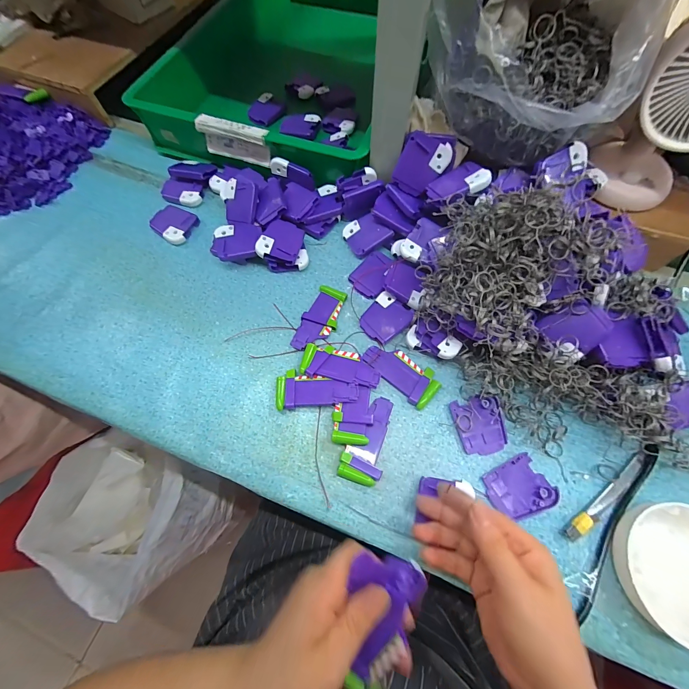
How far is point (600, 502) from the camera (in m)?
0.300
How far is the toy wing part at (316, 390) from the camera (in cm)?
34.9
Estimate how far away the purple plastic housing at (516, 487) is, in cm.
31.2
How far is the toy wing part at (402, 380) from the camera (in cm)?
35.6
